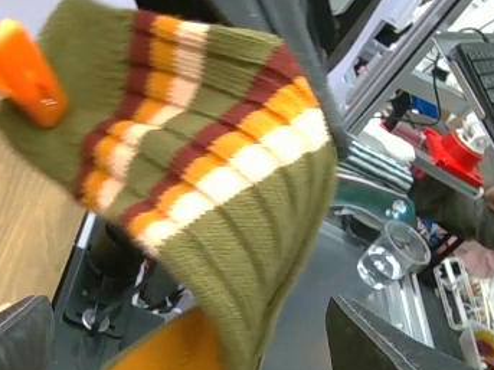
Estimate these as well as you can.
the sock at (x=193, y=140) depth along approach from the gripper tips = 30 mm
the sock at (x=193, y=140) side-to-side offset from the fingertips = right 2 mm
